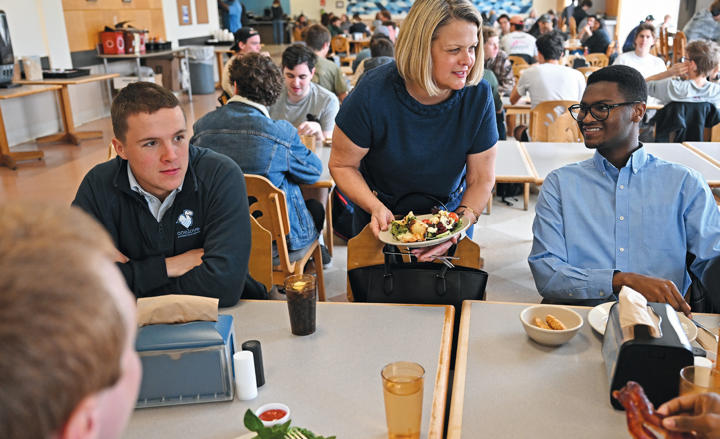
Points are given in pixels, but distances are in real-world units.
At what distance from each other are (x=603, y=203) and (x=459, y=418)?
103cm

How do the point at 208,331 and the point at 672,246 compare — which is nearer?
the point at 208,331

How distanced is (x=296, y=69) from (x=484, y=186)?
2.25 meters

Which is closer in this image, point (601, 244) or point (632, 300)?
point (632, 300)

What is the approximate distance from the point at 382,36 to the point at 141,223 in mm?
5202

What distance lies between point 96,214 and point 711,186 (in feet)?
8.67

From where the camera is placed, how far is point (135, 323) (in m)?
0.57

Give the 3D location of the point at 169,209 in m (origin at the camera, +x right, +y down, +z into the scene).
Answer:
(-0.53, -0.03, 1.78)

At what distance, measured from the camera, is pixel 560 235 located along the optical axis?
187 centimetres

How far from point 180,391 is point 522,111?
4.58 metres

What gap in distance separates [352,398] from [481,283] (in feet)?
1.82

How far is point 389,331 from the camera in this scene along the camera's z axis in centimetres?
145

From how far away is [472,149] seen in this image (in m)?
2.03

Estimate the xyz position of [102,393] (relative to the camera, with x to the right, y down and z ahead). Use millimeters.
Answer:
(-210, 142, 517)

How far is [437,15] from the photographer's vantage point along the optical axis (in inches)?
73.2

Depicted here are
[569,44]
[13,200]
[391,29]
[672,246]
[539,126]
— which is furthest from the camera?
[569,44]

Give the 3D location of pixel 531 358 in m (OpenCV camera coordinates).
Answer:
(0.37, 0.30, 1.30)

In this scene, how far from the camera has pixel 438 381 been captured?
3.98 ft

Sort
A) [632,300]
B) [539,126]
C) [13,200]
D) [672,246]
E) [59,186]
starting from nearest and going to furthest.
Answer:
[13,200] → [632,300] → [672,246] → [539,126] → [59,186]

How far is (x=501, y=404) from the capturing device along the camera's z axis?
1140 millimetres

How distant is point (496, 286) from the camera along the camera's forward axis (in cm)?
337

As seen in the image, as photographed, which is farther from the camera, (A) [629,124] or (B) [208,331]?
(A) [629,124]

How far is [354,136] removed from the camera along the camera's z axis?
2.02m
